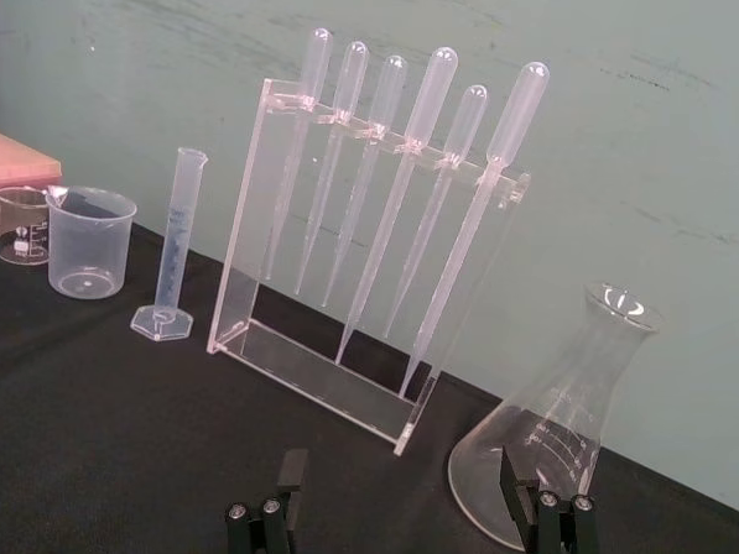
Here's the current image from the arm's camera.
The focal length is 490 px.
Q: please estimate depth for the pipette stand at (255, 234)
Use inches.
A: Maybe 12.9in.
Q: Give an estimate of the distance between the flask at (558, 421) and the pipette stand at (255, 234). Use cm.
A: Somewhere around 21.8cm.
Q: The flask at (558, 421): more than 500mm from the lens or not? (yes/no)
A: No.
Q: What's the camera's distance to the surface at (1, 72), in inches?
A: 32.8in, roughly.
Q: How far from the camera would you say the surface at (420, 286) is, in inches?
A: 26.1in from the camera.
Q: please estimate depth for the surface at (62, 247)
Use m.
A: Around 0.333m.
